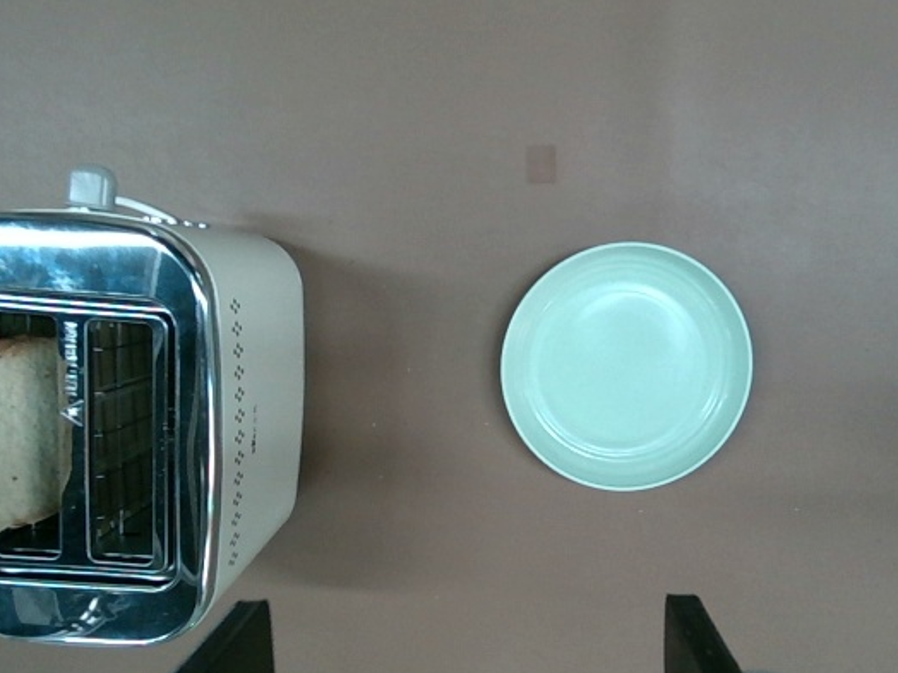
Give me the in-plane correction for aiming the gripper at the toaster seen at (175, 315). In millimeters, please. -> left: 172 mm, then up: 70 mm
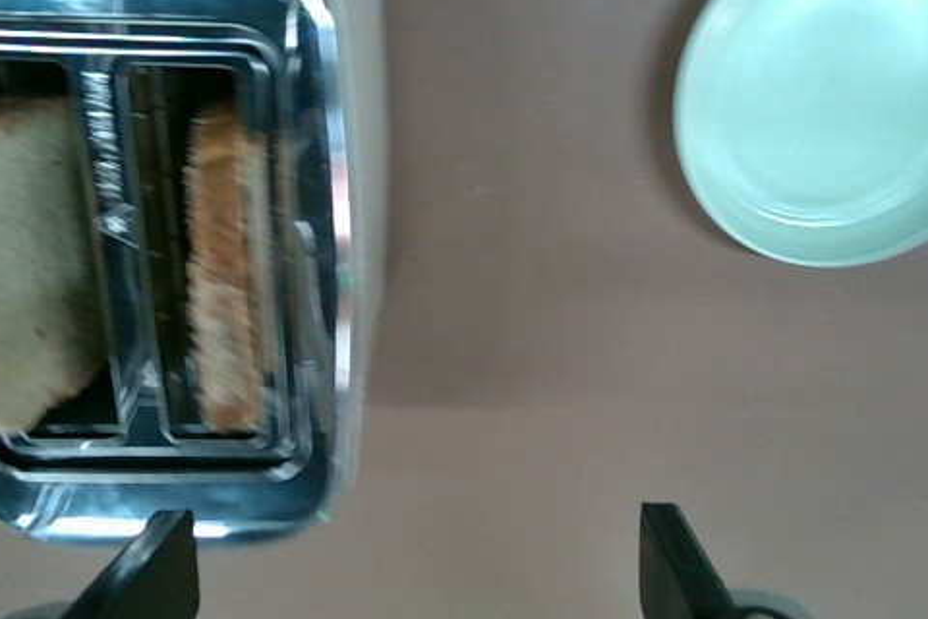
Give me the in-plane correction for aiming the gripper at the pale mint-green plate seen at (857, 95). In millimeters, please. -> right: 228 mm, then up: 121 mm
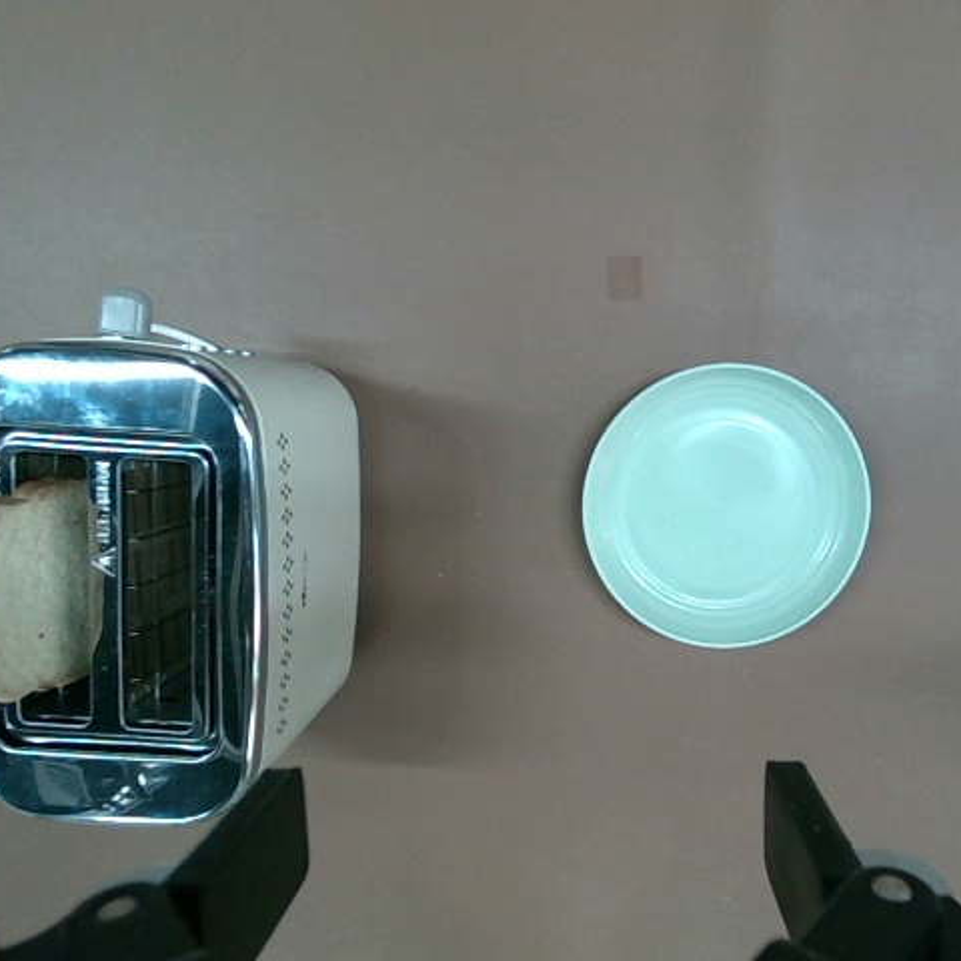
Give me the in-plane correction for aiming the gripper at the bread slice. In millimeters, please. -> left: 258 mm, then up: 4 mm
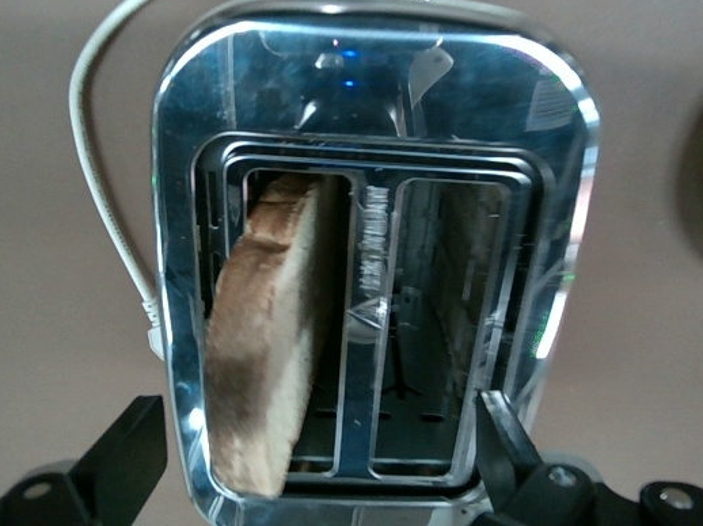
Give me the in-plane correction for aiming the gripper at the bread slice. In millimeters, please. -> left: 14 mm, then up: 39 mm
